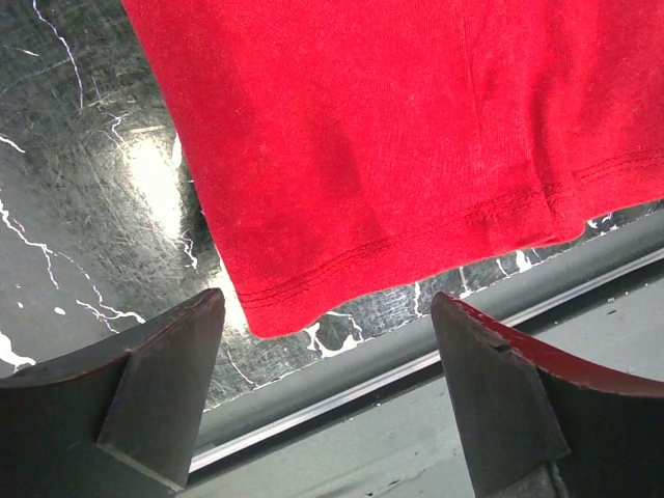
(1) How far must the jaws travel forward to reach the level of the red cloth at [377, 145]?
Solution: Around 63mm to go.
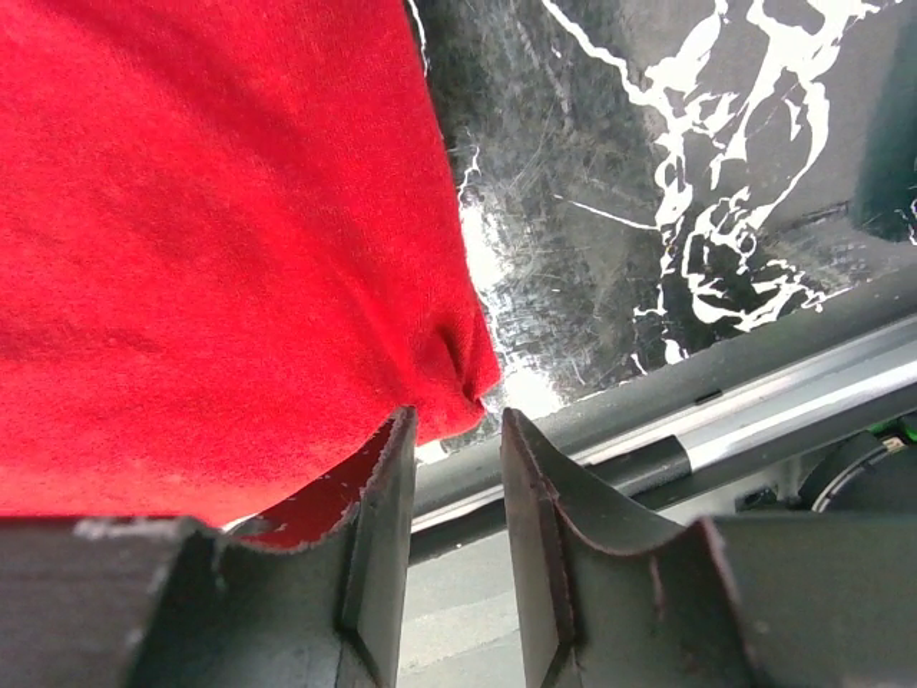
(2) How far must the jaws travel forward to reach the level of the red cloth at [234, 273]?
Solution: Around 17mm to go.
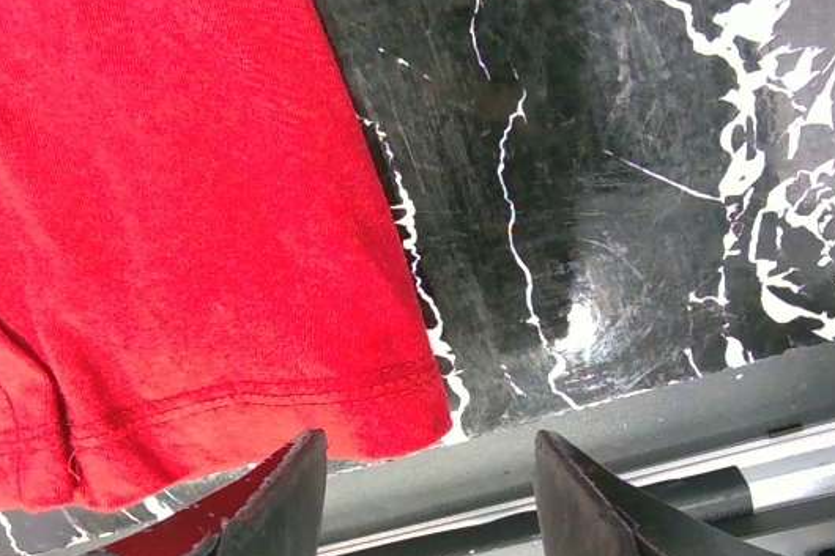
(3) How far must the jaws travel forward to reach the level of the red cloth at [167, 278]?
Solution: Around 42mm to go.
